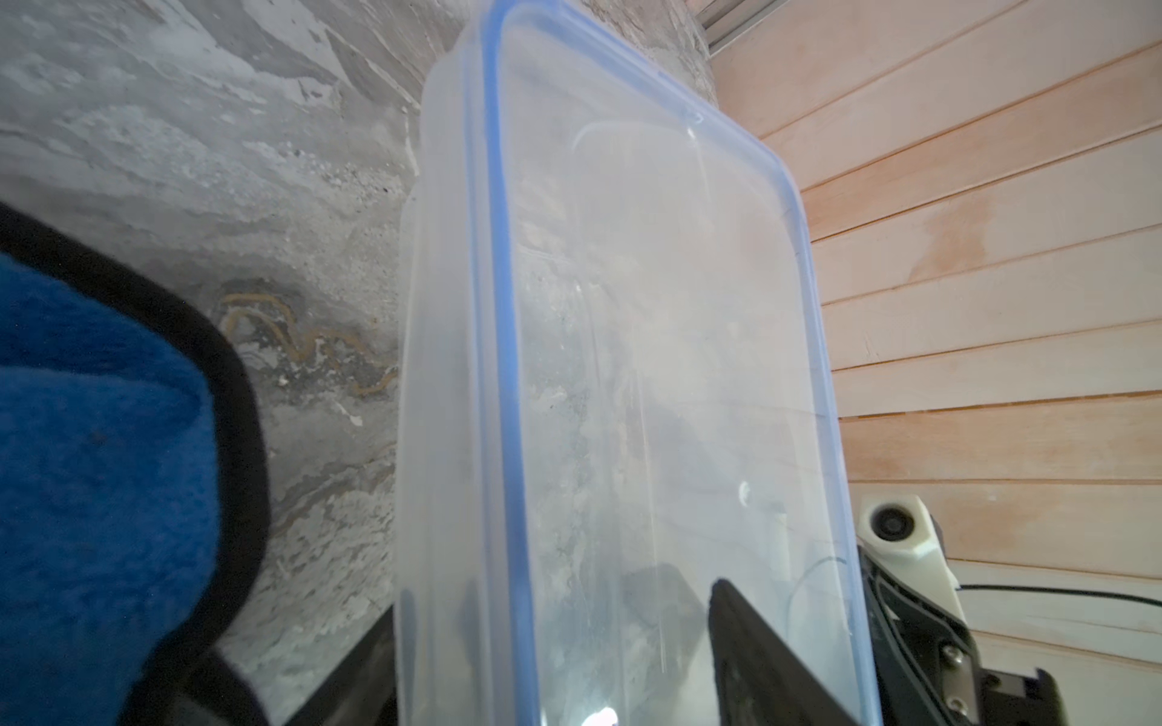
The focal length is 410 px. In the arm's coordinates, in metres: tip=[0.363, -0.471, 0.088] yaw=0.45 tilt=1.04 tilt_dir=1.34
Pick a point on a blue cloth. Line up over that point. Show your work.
Blue cloth: at (106, 414)
Where the gripper would land: (424, 567)
Error right in the picture ≈ -0.081 m
Error up in the picture ≈ 0.036 m
Picture right, in the arm's axes = (cos(yaw), sin(yaw)) = (cos(0.45), sin(0.45)) = (0.900, 0.435)
Picture up, in the arm's axes = (-sin(yaw), cos(yaw)) = (-0.435, 0.900)
Move = error right × picture right + error up × picture up = -0.081 × (0.900, 0.435) + 0.036 × (-0.435, 0.900) = (-0.089, -0.003) m
Target = tip + move = (0.363, -0.471) + (-0.089, -0.003) = (0.274, -0.474) m
Length of the move = √((-0.089)² + (-0.003)²) = 0.089 m
Already lined up (within 0.02 m)? 0.089 ≥ 0.02, so no
